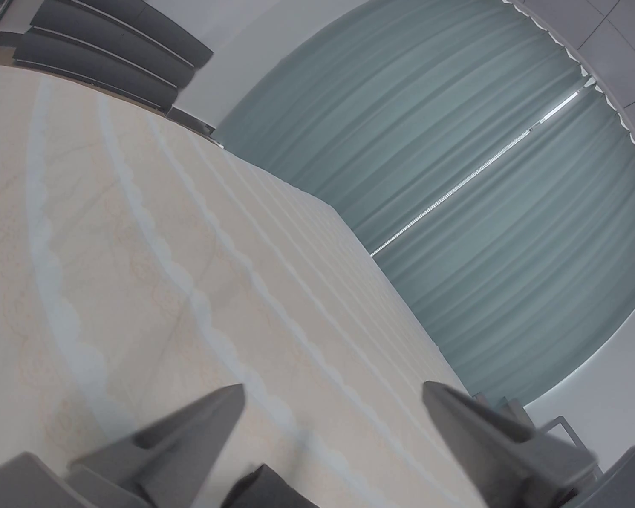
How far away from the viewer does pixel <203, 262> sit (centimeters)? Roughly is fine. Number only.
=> 17
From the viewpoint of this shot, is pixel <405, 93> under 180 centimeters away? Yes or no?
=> Yes.
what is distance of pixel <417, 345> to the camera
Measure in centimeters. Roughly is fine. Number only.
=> 56
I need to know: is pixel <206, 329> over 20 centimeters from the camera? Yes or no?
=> No.
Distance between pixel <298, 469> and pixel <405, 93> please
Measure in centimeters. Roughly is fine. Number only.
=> 179
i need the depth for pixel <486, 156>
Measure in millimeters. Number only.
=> 1105
